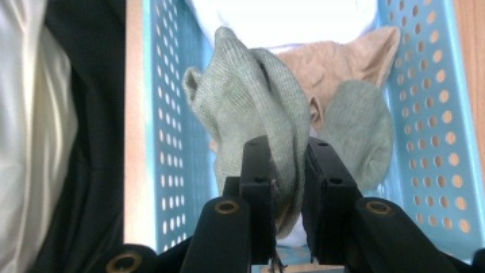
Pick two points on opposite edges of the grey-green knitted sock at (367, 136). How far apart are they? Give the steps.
Actual size: about 7.3 cm
Edge pixels: (335, 96), (388, 163)
Apparent size = sqrt((388 - 335)^2 + (163 - 96)^2) = 85 px
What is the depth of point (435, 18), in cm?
20.9
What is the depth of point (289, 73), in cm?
11.4
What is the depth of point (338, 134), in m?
0.223
